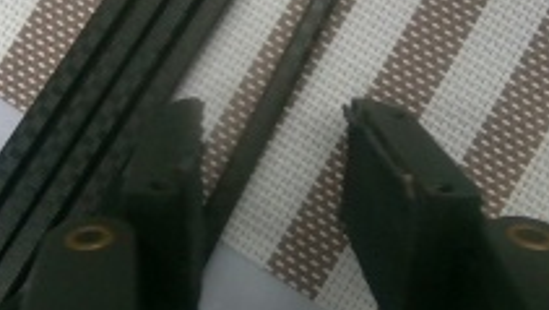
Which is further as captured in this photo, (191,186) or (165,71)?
(165,71)

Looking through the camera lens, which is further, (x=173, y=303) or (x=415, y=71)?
(x=415, y=71)

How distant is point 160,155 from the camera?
7.8 cm

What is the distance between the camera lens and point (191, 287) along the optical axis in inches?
3.10

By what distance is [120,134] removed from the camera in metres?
0.11

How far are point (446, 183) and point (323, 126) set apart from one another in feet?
0.15

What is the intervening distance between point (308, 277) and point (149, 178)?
5.3cm

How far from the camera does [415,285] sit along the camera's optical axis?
0.245ft

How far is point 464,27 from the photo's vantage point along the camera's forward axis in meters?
0.12

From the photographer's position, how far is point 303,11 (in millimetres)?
116

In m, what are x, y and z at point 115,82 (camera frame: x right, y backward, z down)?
(-0.032, -0.110, -0.015)

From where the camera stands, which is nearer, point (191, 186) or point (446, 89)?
point (191, 186)

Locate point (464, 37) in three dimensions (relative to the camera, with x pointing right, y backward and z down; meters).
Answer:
(0.038, -0.117, -0.024)

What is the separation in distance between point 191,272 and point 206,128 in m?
0.04

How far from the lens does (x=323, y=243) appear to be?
4.57 inches

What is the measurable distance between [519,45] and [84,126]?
8.9 cm

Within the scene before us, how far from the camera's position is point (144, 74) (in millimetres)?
110

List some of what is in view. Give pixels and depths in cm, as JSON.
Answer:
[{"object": "single black chopstick", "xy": [323, 9], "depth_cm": 11.4}]
